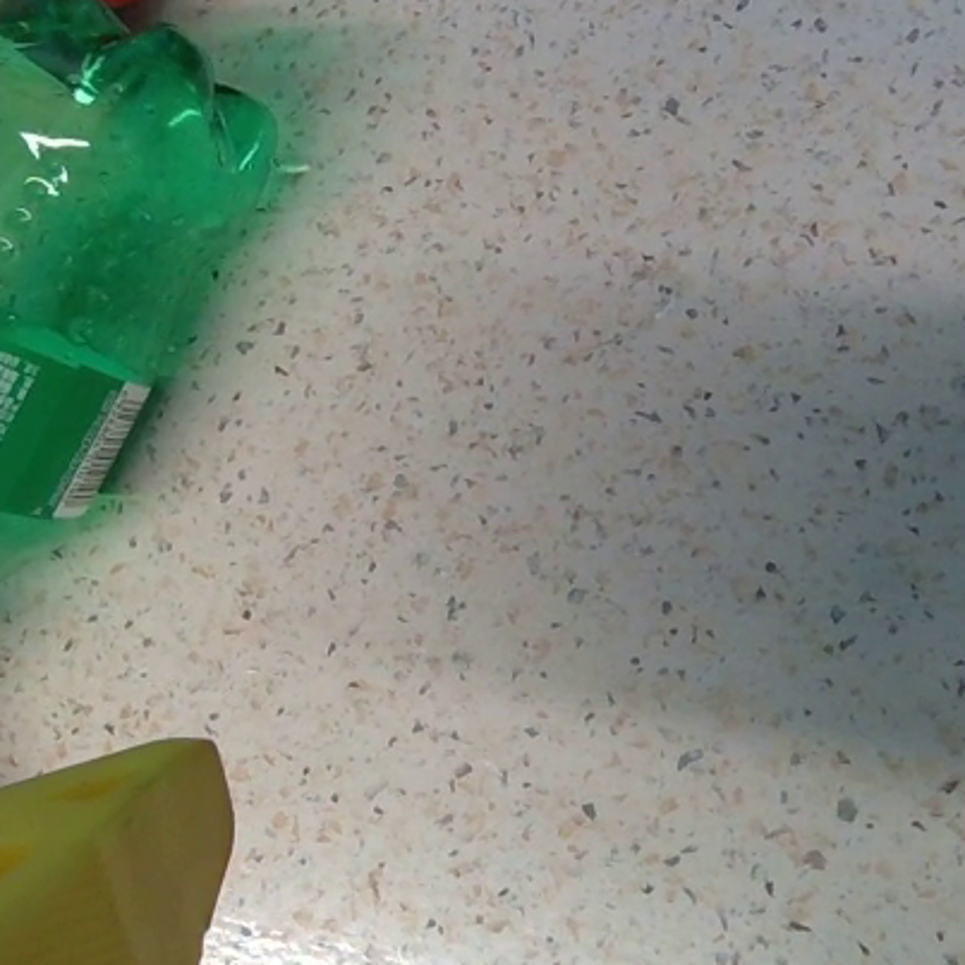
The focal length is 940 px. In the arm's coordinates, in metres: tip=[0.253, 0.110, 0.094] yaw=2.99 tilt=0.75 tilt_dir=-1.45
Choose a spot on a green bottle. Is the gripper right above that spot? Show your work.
Green bottle: pixel (17, 310)
Going straight down, the gripper lands at: (706, 740)
Offset right in the picture: about -0.120 m
Offset up in the picture: about 0.078 m
Picture right, in the arm's axes = (cos(yaw), sin(yaw)) = (cos(2.99), sin(2.99)) = (-0.989, 0.151)
Picture up, in the arm's axes = (-sin(yaw), cos(yaw)) = (-0.151, -0.989)
Move = offset right * picture right + offset up * picture up = -0.120 * (-0.989, 0.151) + 0.078 * (-0.151, -0.989) = (0.107, -0.095) m
Target = tip + move = (0.253, 0.110) + (0.107, -0.095) = (0.360, 0.015) m
Length of the move = sqrt(0.107^2 + (-0.095)^2) = 0.143 m
Lined up (within 0.02 m)? 0.143 >= 0.02, so no
